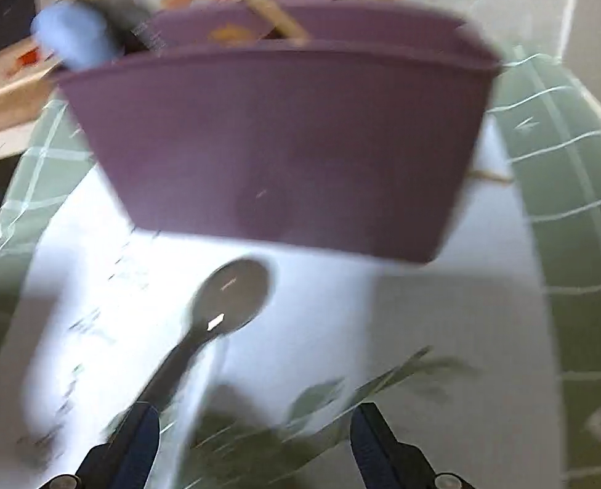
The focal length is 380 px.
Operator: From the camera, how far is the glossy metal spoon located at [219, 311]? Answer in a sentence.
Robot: The z-distance from the camera to the glossy metal spoon located at [219, 311] is 17.2 cm.
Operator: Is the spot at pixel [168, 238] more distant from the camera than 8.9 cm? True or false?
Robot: True.
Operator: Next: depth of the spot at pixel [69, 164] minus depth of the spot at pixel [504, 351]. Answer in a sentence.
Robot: Seen from the camera, the spot at pixel [69, 164] lies further off than the spot at pixel [504, 351] by about 10.0 cm.
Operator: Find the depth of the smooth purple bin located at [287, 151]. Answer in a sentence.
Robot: The smooth purple bin located at [287, 151] is at a depth of 14.6 cm.
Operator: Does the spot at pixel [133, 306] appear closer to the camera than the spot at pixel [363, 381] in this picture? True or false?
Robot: False.
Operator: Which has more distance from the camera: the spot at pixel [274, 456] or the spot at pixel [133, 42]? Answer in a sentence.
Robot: In terms of distance to the camera, between the spot at pixel [133, 42] and the spot at pixel [274, 456] the larger belongs to the spot at pixel [133, 42].
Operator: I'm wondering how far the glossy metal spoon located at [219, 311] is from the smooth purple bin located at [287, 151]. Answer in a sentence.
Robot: In the real scene, the smooth purple bin located at [287, 151] and the glossy metal spoon located at [219, 311] are separated by 8.0 cm, point to point.
